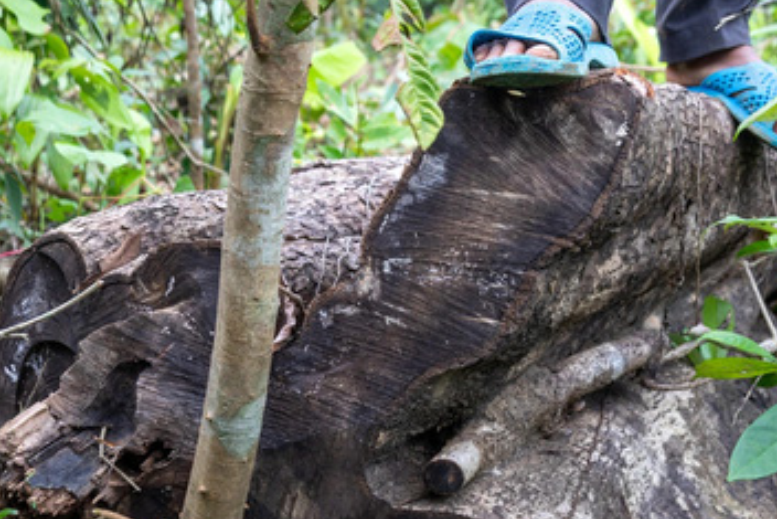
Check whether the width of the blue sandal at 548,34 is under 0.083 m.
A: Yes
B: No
B
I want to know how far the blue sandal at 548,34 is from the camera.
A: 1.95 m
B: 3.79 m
A
